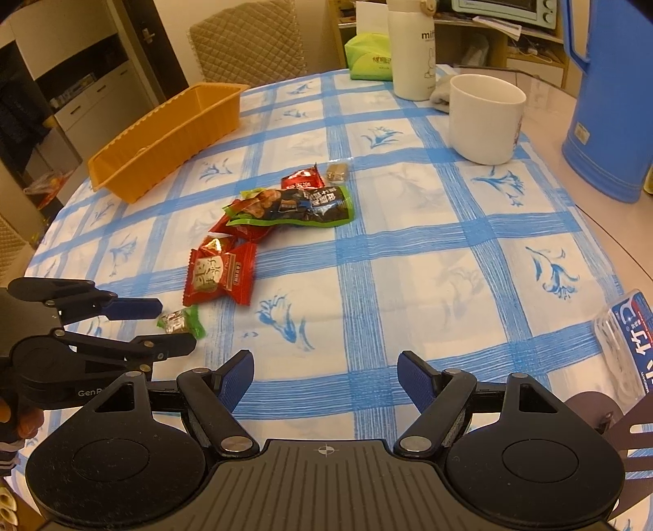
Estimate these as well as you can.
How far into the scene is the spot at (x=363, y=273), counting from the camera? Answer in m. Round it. 0.24 m.
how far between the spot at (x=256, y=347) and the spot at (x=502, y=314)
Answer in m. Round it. Around 0.18 m, point to point.
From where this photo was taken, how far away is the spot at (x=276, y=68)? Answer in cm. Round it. Roughly 97 cm from the viewpoint.
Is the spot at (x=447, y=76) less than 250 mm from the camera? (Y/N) N.
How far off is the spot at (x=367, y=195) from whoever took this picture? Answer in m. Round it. 0.29 m, roughly.
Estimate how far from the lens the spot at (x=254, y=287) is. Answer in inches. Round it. Roughly 10 in from the viewpoint.
